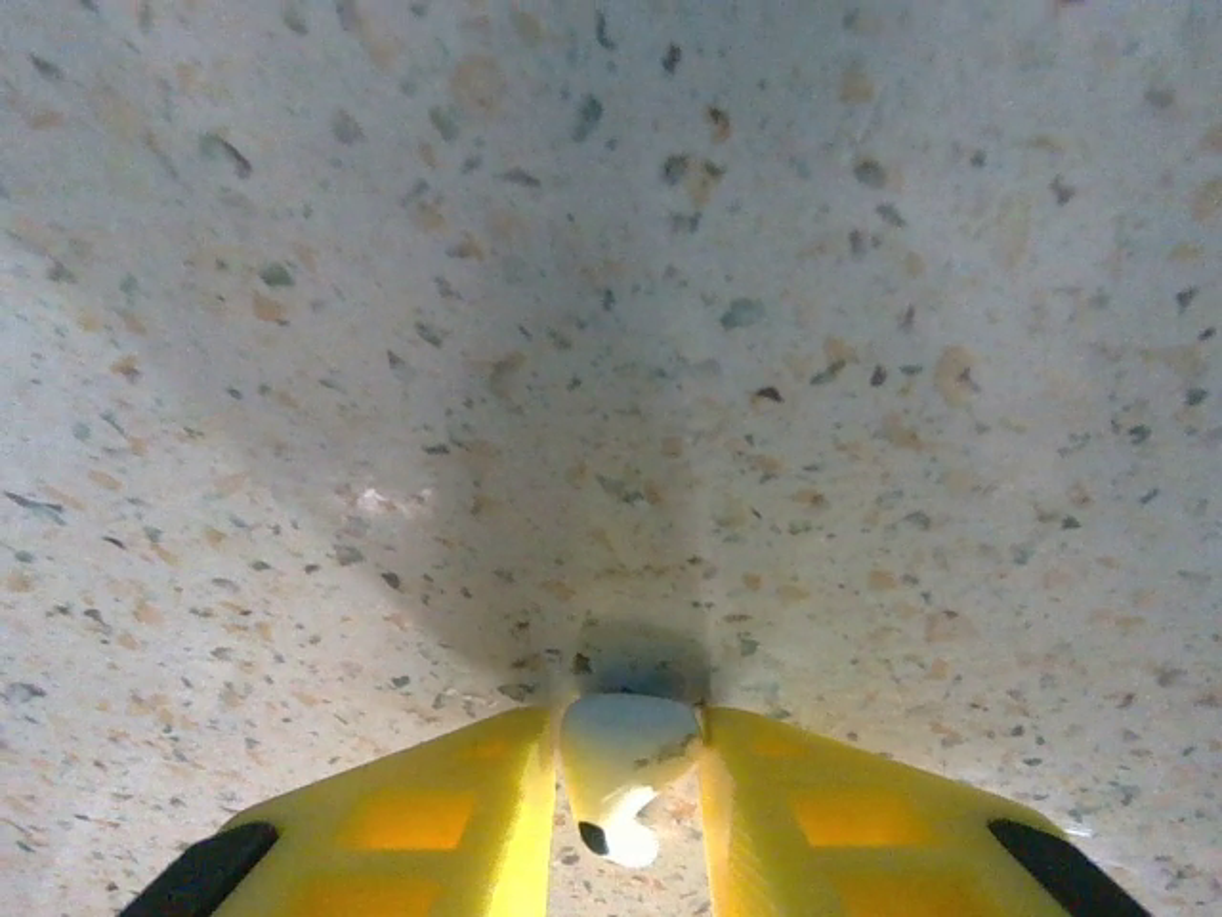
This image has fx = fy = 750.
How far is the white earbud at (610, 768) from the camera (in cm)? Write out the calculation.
Actual size ≈ 1.3 cm
Endpoints: (560, 752), (667, 788)
Size in the image = √((667 − 560)² + (788 − 752)²) = 113 px
Distance = focal length × actual size ÷ size in the image = 750 × 1.3 ÷ 113 = 8.6 cm
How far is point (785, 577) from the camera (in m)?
0.079
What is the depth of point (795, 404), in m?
0.069
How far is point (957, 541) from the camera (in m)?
0.075
